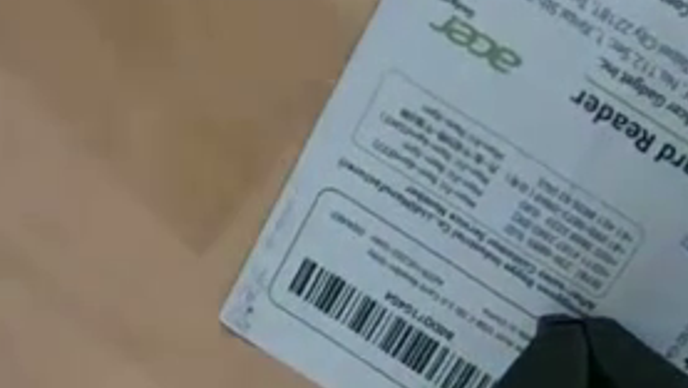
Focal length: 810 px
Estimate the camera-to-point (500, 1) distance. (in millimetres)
101 mm.

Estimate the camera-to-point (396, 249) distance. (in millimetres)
112 mm.

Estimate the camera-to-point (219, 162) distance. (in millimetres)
107 mm.

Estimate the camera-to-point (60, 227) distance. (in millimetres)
116 mm.

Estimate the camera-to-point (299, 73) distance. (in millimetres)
101 mm.

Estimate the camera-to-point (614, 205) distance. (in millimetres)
102 mm.

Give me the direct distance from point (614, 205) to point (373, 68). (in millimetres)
36 mm.

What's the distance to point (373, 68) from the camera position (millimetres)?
105 mm.

